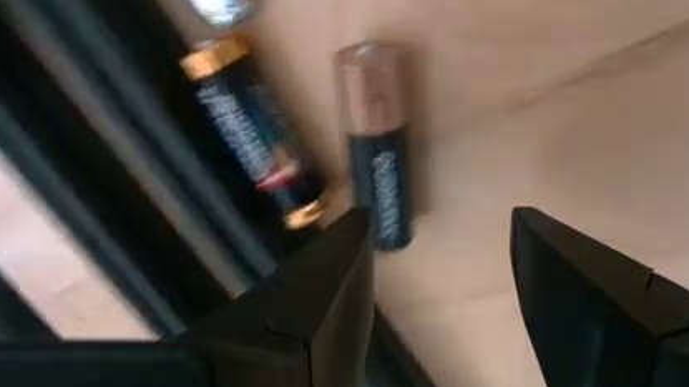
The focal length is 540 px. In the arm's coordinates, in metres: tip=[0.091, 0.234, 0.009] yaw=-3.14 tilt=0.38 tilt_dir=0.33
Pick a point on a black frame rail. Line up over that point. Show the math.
Black frame rail: at (58, 155)
Where the gripper would land: (468, 191)
Error right in the picture ≈ -0.115 m
Error up in the picture ≈ -0.005 m, after correcting for the viewing angle (in raw pixels, the point is above the landing spot)
Picture right, in the arm's axes = (cos(yaw), sin(yaw)) = (cos(-3.14), sin(-3.14)) = (-1.000, -0.002)
Picture up, in the arm's axes = (-sin(yaw), cos(yaw)) = (0.002, -1.000)
Move = error right · picture right + error up · picture up = -0.115 · (-1.000, -0.002) + (-0.005) · (0.002, -1.000) = (0.115, 0.005) m
Goal = tip + move = (0.091, 0.234) + (0.115, 0.005) = (0.206, 0.239) m
Length of the move = √(0.115² + 0.005²) = 0.115 m
Already lined up (within 0.02 m)? 0.115 ≥ 0.02, so no
